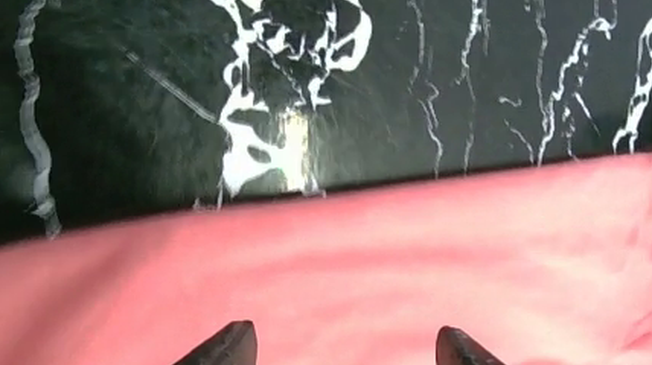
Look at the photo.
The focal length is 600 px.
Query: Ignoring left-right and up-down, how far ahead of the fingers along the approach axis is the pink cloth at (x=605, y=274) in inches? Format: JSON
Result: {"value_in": 4.7}
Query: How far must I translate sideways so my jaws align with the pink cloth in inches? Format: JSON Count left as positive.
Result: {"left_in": -5.4}
